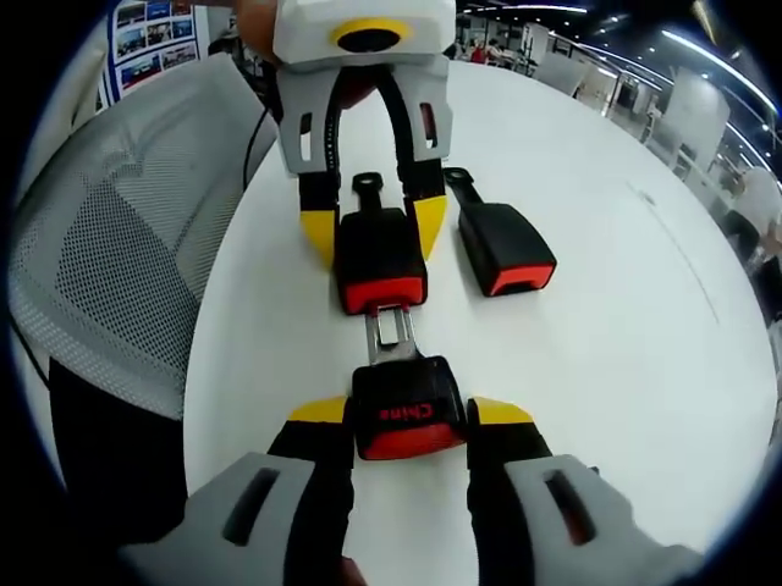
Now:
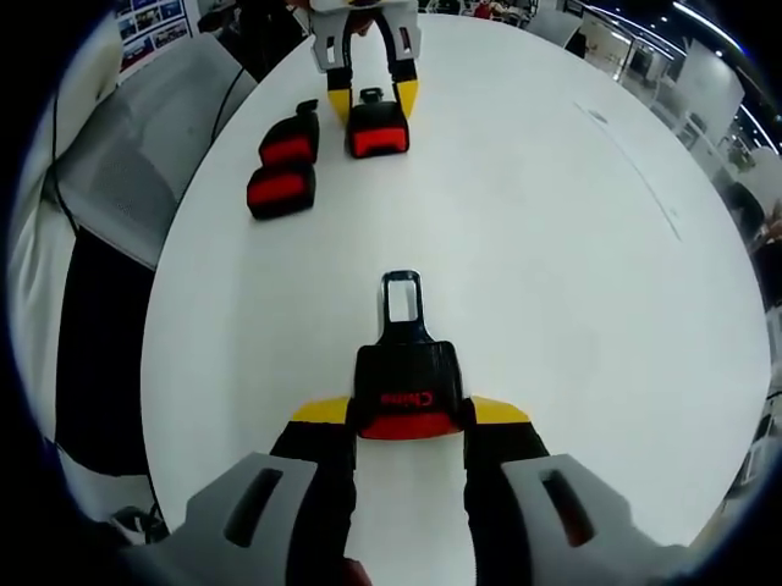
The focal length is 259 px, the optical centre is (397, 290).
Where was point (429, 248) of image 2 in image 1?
[583, 418]
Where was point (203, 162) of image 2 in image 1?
[222, 243]
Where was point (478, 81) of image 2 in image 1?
[546, 157]
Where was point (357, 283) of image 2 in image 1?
hidden
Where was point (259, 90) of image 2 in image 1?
hidden
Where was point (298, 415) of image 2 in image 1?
on the gripper
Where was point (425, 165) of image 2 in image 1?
[556, 300]
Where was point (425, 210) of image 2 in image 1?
[573, 370]
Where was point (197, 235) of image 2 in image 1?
[244, 392]
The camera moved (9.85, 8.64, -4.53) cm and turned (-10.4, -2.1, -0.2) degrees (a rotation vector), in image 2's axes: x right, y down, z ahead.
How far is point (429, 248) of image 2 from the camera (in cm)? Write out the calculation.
In image 1: (583, 418)
Lens distortion: too large to triangulate
Depth by eye ≈ 16.9 cm
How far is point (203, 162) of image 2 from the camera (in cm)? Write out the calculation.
In image 1: (222, 243)
Lens distortion: too large to triangulate
Depth by eye ≈ 23.4 cm
